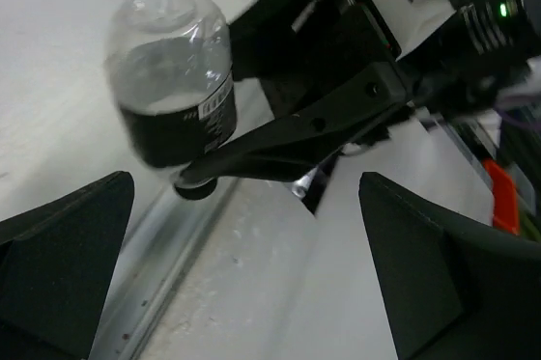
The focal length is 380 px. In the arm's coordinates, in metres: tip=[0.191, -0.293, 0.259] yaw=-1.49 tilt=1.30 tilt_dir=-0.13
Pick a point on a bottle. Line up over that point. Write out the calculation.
Bottle: pixel (167, 65)
Where the gripper would land: (82, 233)
Offset right in the picture ≈ -0.023 m (as if seen from straight overhead; perspective puts the point's pixel right of the landing spot)
Offset up in the picture ≈ 0.059 m
Picture right, in the arm's axes = (cos(yaw), sin(yaw)) = (cos(-1.49), sin(-1.49)) = (0.081, -0.997)
Picture up, in the arm's axes = (-sin(yaw), cos(yaw)) = (0.997, 0.081)
Move = offset right × picture right + offset up × picture up = -0.023 × (0.081, -0.997) + 0.059 × (0.997, 0.081) = (0.057, 0.028) m
New position = tip + move = (0.191, -0.293) + (0.057, 0.028) = (0.248, -0.265) m
Distance to move = √(0.057² + 0.028²) = 0.064 m
Already lined up (within 0.02 m)? 0.064 ≥ 0.02, so no
